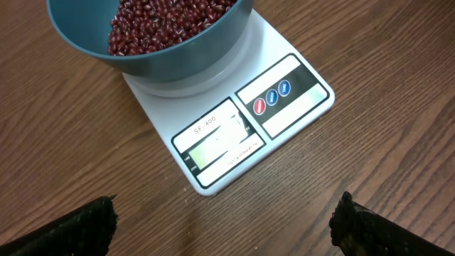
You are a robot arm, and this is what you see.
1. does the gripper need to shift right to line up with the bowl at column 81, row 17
Nope.
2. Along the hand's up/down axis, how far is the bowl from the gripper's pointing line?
Up: 7.2 centimeters.
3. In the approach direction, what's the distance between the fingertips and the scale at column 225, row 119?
Around 12.1 centimeters.
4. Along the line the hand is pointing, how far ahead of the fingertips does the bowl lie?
Around 15.0 centimeters.
